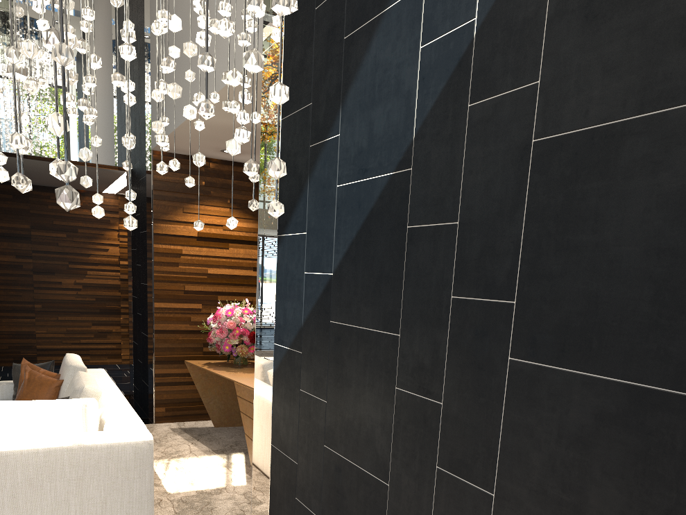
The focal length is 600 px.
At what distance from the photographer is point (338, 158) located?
2.62 m

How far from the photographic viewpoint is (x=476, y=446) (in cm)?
169

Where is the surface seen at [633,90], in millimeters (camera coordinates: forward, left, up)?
(1383, -617, 343)

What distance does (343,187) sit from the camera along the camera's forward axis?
2.56m

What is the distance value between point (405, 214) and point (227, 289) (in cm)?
476

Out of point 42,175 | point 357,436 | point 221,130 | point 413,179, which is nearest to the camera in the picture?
point 413,179

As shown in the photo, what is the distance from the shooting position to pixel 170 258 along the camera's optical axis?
636cm

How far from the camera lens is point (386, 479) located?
2.10 m

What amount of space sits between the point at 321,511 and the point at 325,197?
140cm

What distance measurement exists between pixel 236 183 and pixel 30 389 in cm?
302

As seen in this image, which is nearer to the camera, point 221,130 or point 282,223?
point 282,223

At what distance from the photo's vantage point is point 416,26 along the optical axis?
217 centimetres

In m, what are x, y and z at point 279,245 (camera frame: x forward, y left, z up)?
(3.16, 0.32, 0.06)

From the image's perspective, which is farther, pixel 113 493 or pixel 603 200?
pixel 113 493

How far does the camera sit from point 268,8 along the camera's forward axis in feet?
11.3

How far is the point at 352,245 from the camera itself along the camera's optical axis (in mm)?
2460

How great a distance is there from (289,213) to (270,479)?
1421 mm

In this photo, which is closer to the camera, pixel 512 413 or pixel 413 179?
pixel 512 413

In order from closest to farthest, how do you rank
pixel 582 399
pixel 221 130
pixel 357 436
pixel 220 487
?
pixel 582 399, pixel 357 436, pixel 220 487, pixel 221 130

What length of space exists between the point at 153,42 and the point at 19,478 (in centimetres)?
443

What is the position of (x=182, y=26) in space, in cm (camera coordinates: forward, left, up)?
(515, 123, 173)

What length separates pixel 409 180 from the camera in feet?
6.99

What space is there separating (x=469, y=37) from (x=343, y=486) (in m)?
1.68
